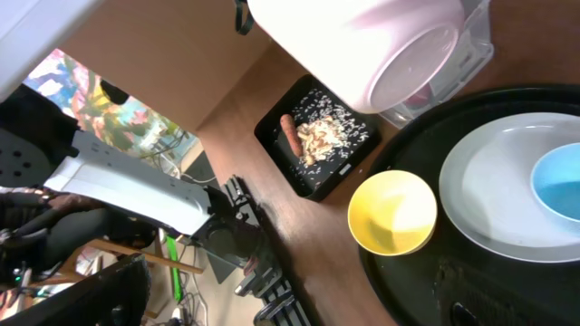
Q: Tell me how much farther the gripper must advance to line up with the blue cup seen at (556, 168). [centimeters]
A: 18.7 cm
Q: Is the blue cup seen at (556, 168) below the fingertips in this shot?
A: No
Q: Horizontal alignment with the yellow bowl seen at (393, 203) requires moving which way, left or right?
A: Right
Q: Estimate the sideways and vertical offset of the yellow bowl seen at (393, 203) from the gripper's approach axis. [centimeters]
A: Right: 15.8 cm, down: 16.8 cm
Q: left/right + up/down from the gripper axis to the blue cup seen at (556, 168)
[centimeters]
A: Right: 26.2 cm, down: 5.3 cm
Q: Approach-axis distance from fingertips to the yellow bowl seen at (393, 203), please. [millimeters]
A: 306 mm
